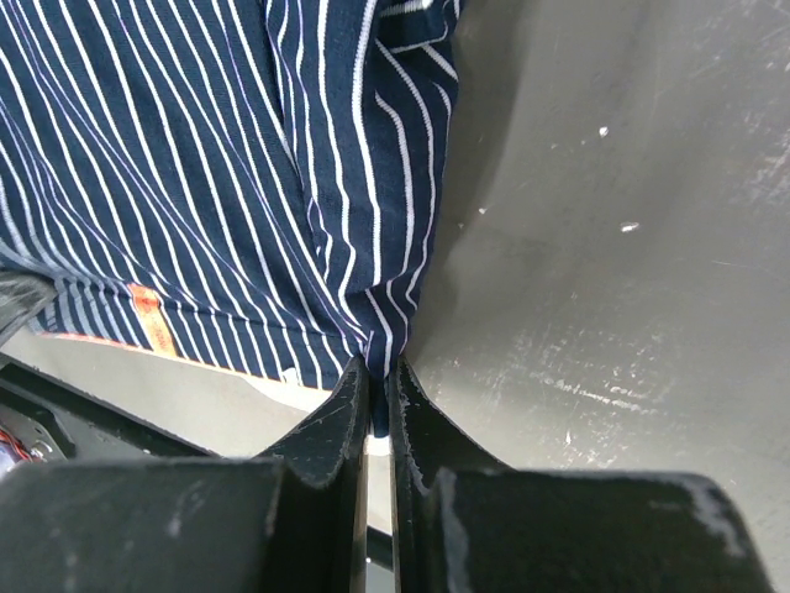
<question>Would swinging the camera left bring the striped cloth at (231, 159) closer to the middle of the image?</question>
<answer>Yes</answer>
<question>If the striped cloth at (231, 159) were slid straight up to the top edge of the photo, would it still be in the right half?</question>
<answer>No</answer>
